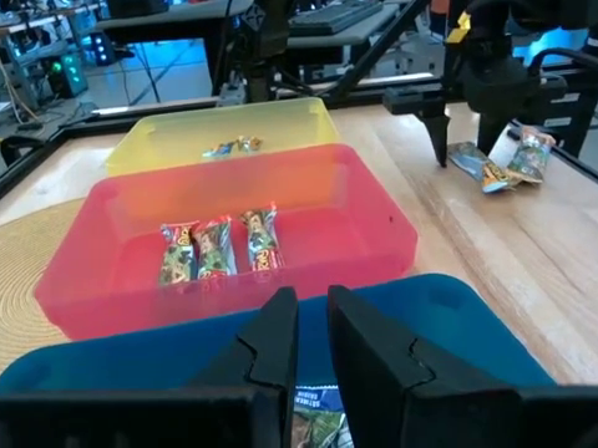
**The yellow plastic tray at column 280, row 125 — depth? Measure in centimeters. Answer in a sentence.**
Looking through the camera, the yellow plastic tray at column 280, row 125 is about 57.0 centimeters away.

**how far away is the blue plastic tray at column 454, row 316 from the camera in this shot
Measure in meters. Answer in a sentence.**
The z-distance from the camera to the blue plastic tray at column 454, row 316 is 0.233 meters.

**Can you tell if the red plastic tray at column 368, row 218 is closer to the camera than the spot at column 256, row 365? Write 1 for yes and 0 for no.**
0

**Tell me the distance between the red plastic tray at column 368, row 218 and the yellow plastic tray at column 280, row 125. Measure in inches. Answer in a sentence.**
From the red plastic tray at column 368, row 218 to the yellow plastic tray at column 280, row 125 it is 10.0 inches.

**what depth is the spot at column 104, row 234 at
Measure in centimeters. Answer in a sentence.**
The spot at column 104, row 234 appears at a camera distance of 37.2 centimeters.

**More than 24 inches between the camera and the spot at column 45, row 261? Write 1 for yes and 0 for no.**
0

